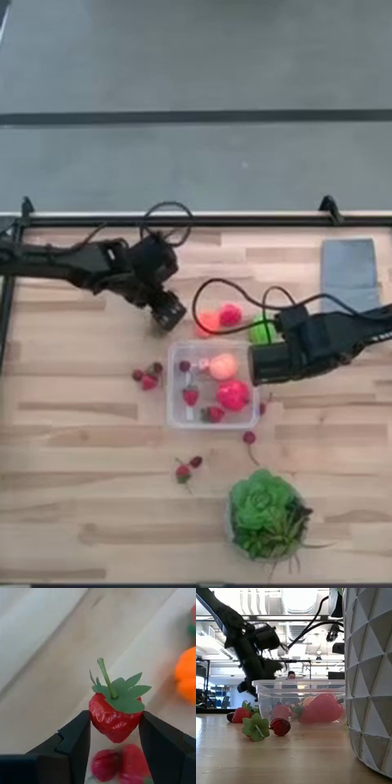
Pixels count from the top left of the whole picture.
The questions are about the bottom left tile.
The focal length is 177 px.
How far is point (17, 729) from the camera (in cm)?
12.9
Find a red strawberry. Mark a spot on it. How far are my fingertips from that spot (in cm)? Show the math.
Where the fingertips would meet: pixel (114, 718), depth ≈ 11.0 cm
Red strawberry: pixel (114, 710), depth ≈ 9.8 cm
Forward = object depth − fingertip depth = 9.8 − 11.0 = -1.2 cm
Right of the fingertips ≈ -0.1 cm
Down from the fingertips ≈ -0.6 cm
Straight-line distance = √(forward² + right² + down²) = √((-1.2)² + (-0.1)² + (-0.6)²) = 1.3 cm
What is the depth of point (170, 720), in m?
0.15
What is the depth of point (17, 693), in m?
0.13
